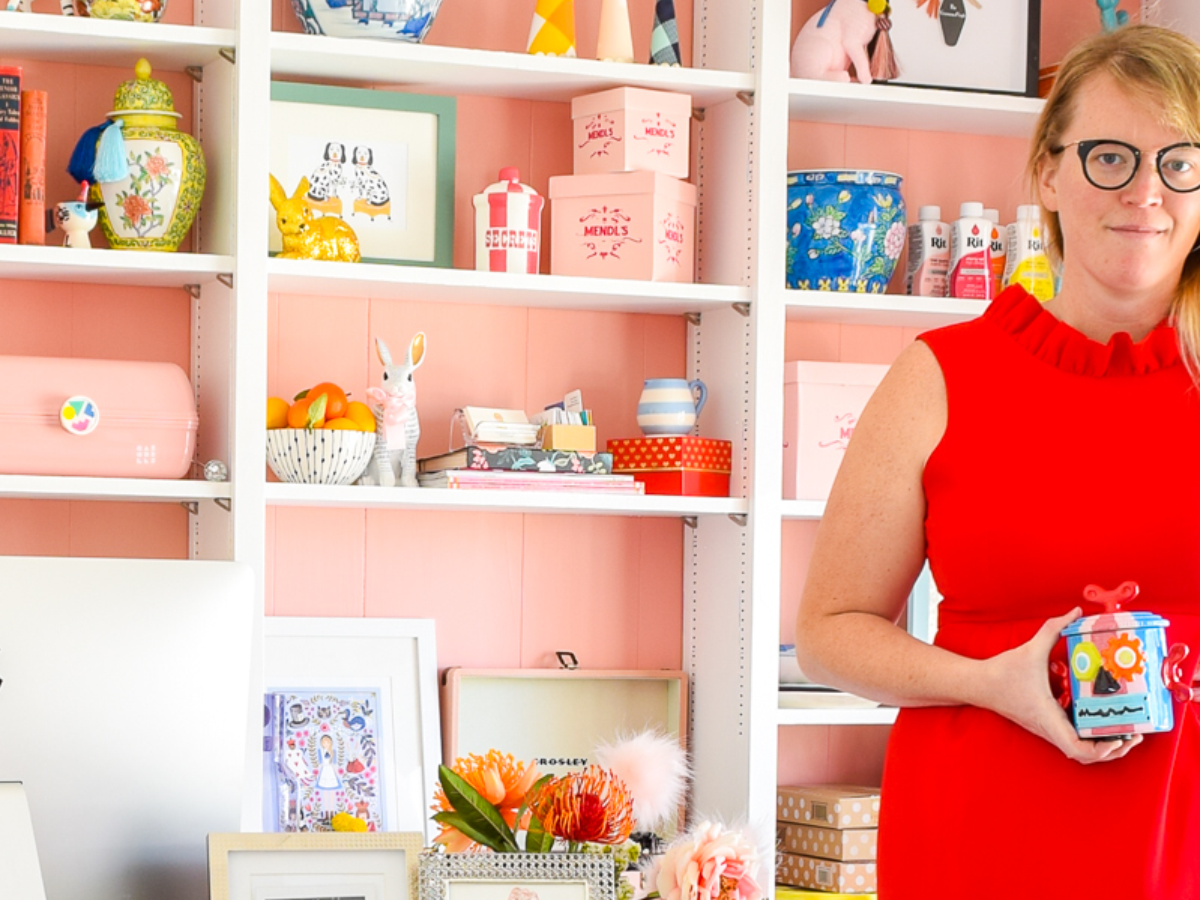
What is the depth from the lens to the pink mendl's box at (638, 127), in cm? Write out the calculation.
Edge pixels: (572, 133), (689, 133)
True size across the view ~ 16.2 cm
Apparent size = 689 - 572 = 117 px
Focal length ~ 2940 px
Distance = focal length * true size / apparent size = 2940 * 16.2 / 117 = 407.1 cm
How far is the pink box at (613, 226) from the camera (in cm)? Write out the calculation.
Edge pixels: (550, 226), (694, 226)
True size across the view ~ 20.0 cm
Apparent size = 694 - 550 = 144 px
Distance = focal length * true size / apparent size = 2940 * 20.0 / 144 = 408.3 cm
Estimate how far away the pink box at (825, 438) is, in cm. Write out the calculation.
Edge pixels: (824, 361), (824, 505)
True size across the view ~ 20.5 cm
Apparent size = 505 - 361 = 144 px
Distance = focal length * true size / apparent size = 2940 * 20.5 / 144 = 418.5 cm
